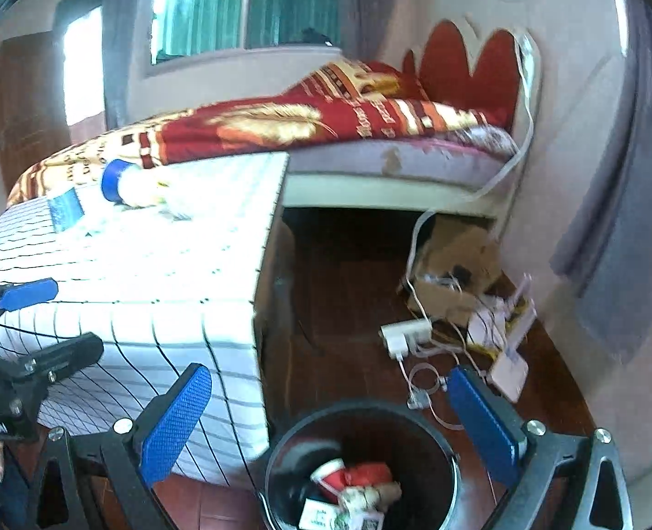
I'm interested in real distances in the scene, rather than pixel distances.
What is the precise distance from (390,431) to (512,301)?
2.236ft

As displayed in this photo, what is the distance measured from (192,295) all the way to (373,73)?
5.072ft

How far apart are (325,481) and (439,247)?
803 mm

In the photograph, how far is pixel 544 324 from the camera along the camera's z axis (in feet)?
2.163

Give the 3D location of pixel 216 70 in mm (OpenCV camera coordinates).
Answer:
(-824, -1486, 1639)

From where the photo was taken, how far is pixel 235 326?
19.7cm

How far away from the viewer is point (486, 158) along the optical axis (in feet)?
2.320

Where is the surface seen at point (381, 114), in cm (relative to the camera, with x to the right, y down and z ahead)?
(14.3, -39.7, 65.7)

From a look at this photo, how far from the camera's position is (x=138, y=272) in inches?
9.18

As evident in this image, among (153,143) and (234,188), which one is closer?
(234,188)

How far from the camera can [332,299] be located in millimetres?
855

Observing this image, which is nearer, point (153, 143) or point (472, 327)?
point (153, 143)

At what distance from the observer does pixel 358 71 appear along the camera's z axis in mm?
1285

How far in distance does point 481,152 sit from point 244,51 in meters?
1.881

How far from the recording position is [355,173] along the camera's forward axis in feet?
2.395

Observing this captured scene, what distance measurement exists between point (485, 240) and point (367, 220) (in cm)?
49.1

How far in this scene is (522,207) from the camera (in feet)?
2.488

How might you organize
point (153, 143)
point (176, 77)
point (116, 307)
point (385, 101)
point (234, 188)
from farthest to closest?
point (176, 77) → point (385, 101) → point (153, 143) → point (234, 188) → point (116, 307)

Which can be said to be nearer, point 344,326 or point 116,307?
point 116,307

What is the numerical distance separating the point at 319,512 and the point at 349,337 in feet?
1.552

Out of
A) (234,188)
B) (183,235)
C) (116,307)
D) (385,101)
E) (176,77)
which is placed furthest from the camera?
(176,77)

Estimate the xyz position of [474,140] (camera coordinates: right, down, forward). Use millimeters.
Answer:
(429, -373, 685)

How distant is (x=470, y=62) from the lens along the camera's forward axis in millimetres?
844
